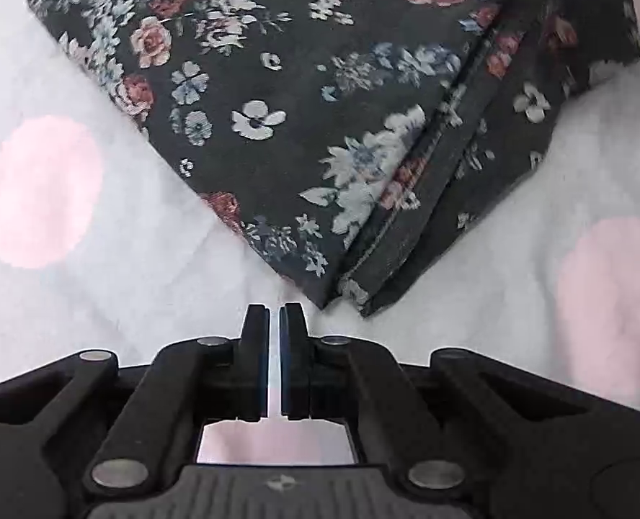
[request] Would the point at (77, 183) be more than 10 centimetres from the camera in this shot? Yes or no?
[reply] Yes.
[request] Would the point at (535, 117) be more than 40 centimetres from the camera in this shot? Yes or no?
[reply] No.
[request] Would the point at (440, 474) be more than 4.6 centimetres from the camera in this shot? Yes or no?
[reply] Yes.
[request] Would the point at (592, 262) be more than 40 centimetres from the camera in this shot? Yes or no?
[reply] No.
